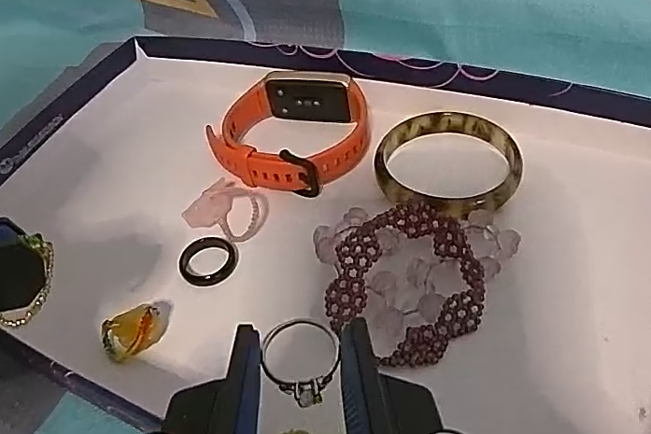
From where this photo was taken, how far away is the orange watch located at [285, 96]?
about 26.9 centimetres

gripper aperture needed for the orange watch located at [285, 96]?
about 6.9 centimetres

